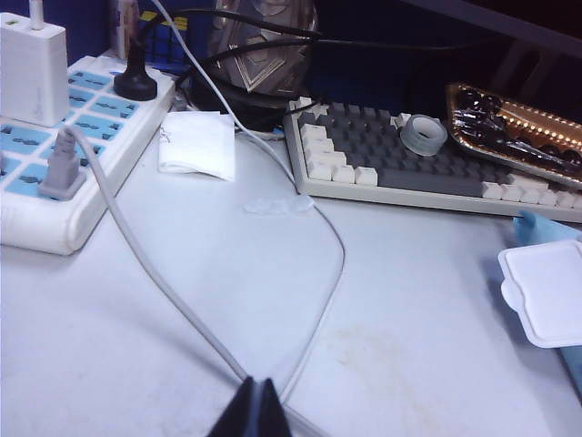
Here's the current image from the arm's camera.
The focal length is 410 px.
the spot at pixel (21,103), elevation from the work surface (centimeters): 4.9
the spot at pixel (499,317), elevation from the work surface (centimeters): 0.0
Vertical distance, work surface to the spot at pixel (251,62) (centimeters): 6.7
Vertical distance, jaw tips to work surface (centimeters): 12.9
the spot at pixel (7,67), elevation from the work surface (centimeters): 7.5
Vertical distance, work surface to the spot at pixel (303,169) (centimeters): 2.1
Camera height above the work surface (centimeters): 21.7
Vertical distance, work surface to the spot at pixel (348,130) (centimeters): 4.2
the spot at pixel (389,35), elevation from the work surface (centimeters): 11.1
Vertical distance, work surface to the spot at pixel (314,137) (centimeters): 3.7
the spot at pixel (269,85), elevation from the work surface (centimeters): 4.6
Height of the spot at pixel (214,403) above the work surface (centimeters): 0.0
